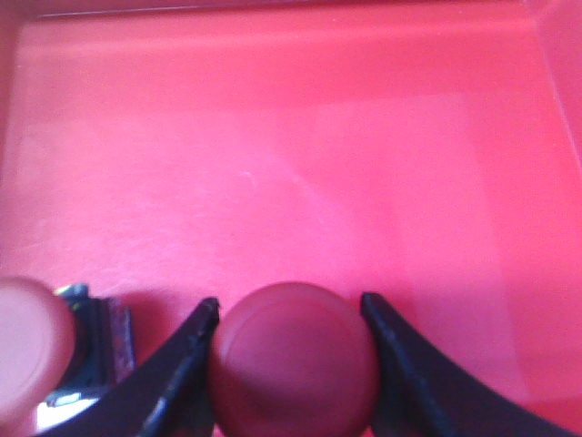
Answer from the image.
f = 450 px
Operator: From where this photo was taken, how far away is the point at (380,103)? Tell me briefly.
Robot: The depth is 0.236 m.
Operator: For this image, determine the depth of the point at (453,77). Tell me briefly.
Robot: Approximately 0.242 m.
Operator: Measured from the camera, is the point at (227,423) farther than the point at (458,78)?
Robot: Nope
